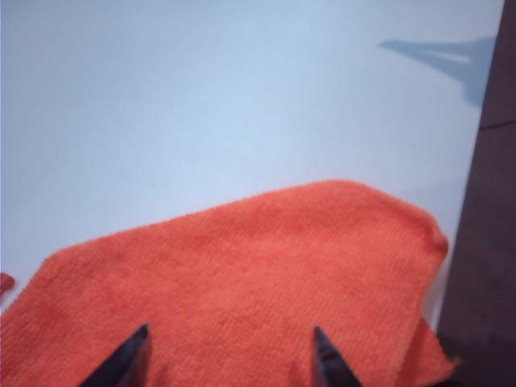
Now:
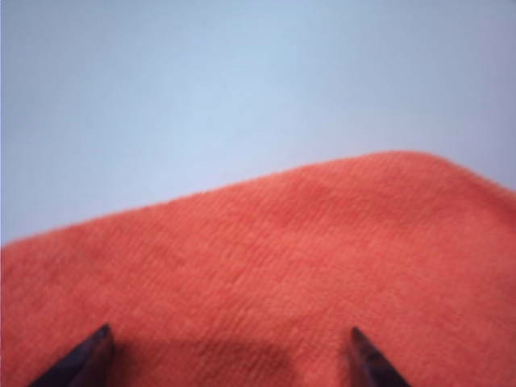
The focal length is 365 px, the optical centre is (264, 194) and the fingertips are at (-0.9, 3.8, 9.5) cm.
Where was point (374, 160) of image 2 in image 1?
[313, 187]
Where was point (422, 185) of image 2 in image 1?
[347, 203]
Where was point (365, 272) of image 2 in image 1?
[306, 263]
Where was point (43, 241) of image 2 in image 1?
[83, 248]
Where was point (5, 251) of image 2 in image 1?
[56, 255]
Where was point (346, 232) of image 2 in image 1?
[294, 239]
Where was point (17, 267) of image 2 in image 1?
[65, 266]
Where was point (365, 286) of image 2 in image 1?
[306, 271]
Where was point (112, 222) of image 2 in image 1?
[130, 236]
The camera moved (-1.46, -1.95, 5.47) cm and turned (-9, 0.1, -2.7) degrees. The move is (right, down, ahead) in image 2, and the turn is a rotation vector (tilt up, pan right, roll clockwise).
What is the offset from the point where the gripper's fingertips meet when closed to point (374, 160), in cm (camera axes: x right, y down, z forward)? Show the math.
In image 1: (313, 187)
Lens distortion: small
With the camera's turn undone = (313, 187) rotated by (9, -0.1, 2.7) degrees = (315, 131)
Parallax in x = 315 - 374 = -59 px
Pixels from centre = 315 - 264 = 51 px
Depth = (focal length × move right - pixels from centre × move ahead) / parallax = (365 × (-1.46) - 51 × 5.47) / (-59) = (-532.9 - 278.97) / (-59) = -811.87 / (-59) = 13.8 cm
Right of the camera = (x - centre x) × depth / focal length = (374 - 264) × 13.8 / 365 = 4.2 cm
Down from the camera = (y - centre y) × depth / focal length = (160 - 194) × 13.8 / 365 = -1.3 cm
From the fingertips = (right, down, depth) - fingertips = (4.2, -1.3, 13.8) - (-0.9, 3.8, 9.5) = (5.1, -5.1, 4.3) cm
Between the fingers? no
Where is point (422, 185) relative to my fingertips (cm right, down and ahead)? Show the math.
In image 1: (347, 203)
Lens distortion: small
With the camera's turn undone = (347, 203) rotated by (9, -0.1, 2.7) degrees = (348, 149)
Parallax in x = 348 - 422 = -74 px
Pixels from centre = 348 - 264 = 84 px
Depth = (focal length × move right - pixels from centre × move ahead) / parallax = (365 × (-1.46) - 84 × 5.47) / (-74) = (-532.9 - 459.48) / (-74) = -992.38 / (-74) = 13.4 cm
Right of the camera = (x - centre x) × depth / focal length = (422 - 264) × 13.4 / 365 = 5.8 cm
Down from the camera = (y - centre y) × depth / focal length = (185 - 194) × 13.4 / 365 = -0.3 cm
From the fingertips = (right, down, depth) - fingertips = (5.8, -0.3, 13.4) - (-0.9, 3.8, 9.5) = (6.7, -4.1, 3.9) cm
Between the fingers? no
